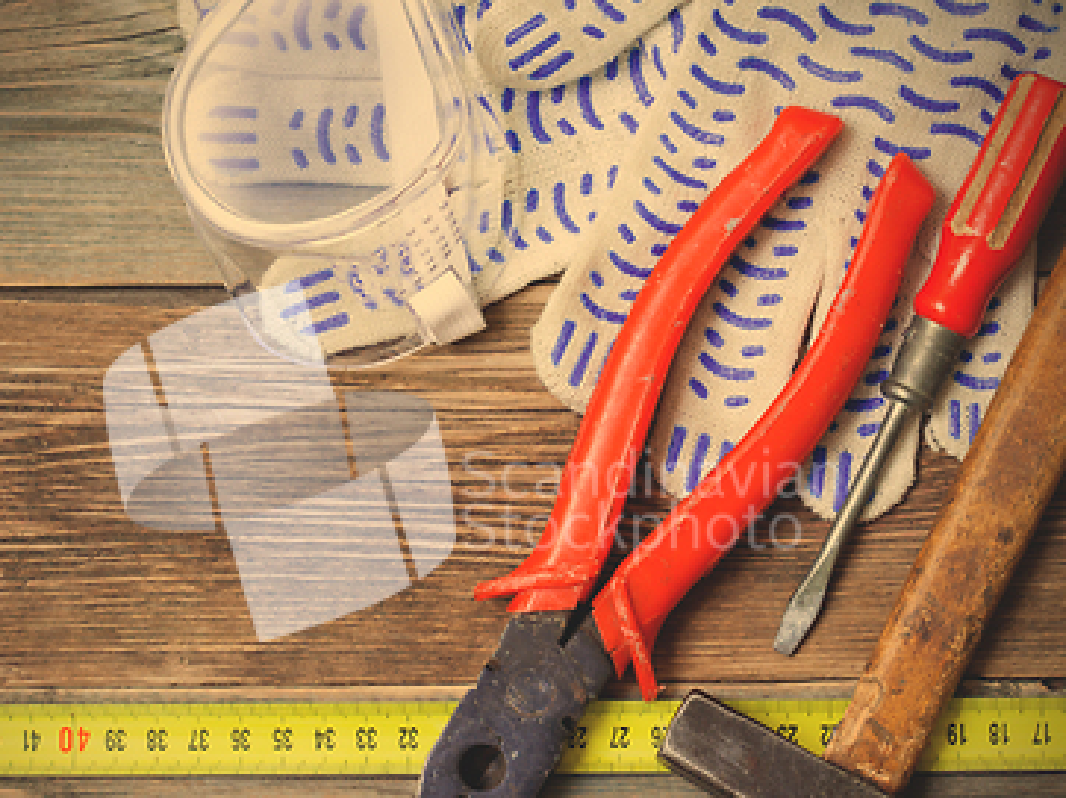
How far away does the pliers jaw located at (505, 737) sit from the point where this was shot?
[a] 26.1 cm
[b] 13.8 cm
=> a
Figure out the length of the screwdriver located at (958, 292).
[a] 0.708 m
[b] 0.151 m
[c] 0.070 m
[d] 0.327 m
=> b
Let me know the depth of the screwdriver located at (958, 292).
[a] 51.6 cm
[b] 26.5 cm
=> b
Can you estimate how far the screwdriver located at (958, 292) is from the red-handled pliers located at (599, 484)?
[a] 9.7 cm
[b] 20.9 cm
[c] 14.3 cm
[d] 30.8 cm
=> a
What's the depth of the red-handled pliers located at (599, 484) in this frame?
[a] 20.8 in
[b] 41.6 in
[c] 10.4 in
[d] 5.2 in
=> c
